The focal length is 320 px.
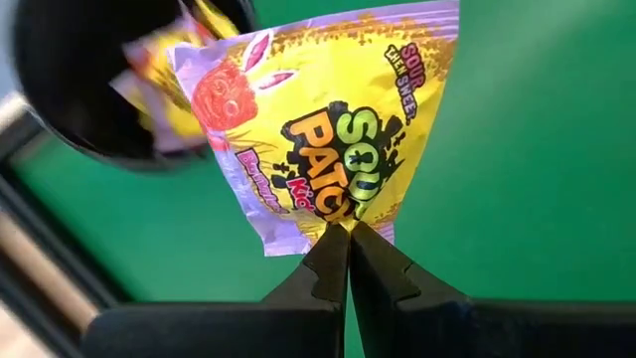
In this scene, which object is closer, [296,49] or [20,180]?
[296,49]

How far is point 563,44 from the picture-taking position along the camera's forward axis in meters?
0.328

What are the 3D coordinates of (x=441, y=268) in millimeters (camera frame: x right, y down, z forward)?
(123, 87, 325)

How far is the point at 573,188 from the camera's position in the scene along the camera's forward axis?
33.2cm

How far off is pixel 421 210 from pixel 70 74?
0.310 m

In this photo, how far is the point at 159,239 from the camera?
0.308 m

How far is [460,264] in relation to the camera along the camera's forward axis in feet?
1.069

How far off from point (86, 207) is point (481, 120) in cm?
39.5

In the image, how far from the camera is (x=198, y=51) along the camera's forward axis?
3.65 inches

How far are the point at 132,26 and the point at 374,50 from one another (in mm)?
252

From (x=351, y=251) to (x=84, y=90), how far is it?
24.0cm

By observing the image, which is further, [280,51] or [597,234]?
[597,234]

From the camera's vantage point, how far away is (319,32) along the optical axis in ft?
0.286

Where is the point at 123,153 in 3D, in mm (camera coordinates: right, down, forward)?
(-125, -18, 203)

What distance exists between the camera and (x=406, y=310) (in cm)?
5.5

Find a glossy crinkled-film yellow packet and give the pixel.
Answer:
[328,130]

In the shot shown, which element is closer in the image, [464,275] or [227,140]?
[227,140]

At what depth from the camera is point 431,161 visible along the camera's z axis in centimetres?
32.2
